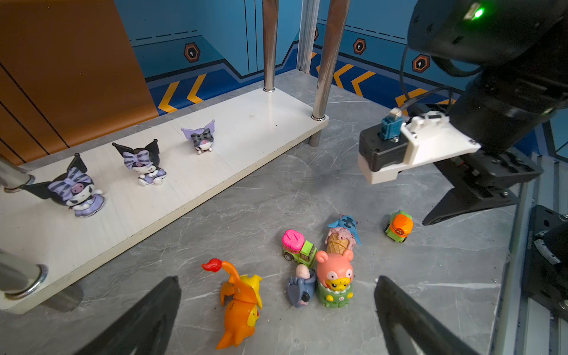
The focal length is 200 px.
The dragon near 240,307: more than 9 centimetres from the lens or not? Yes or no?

yes

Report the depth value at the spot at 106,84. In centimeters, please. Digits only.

44.6

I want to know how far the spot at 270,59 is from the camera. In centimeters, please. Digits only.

45.2

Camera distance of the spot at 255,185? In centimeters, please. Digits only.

37.8

